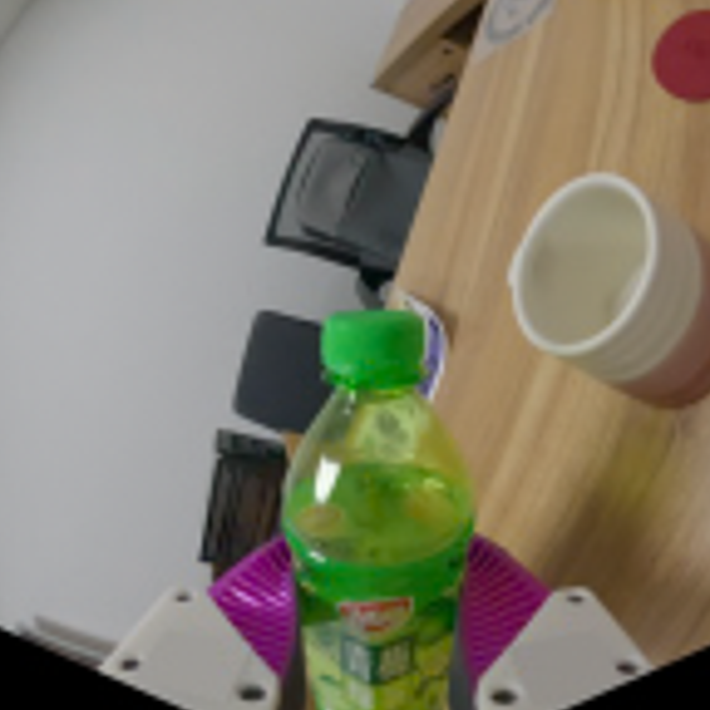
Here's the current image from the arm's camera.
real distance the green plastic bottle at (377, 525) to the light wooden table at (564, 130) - 13.3 inches.
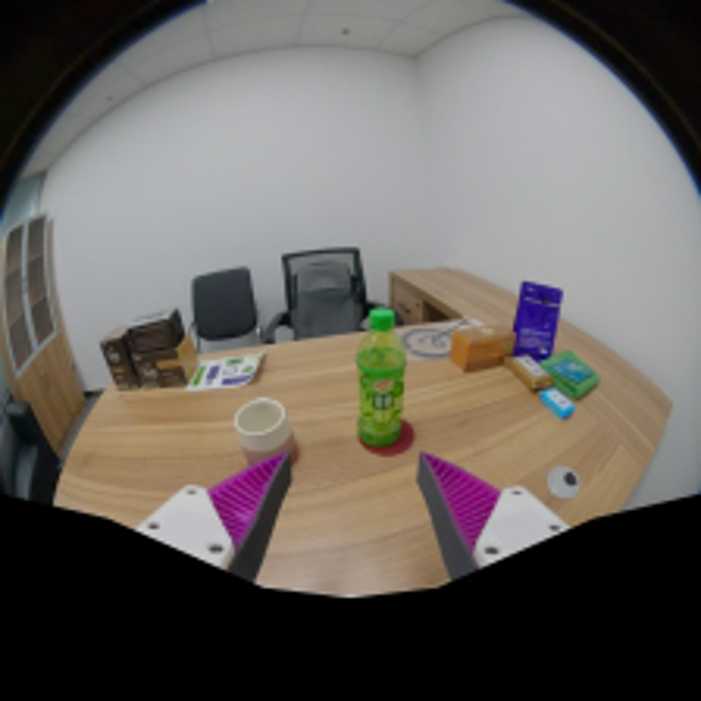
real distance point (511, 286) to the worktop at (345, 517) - 45.1 inches.
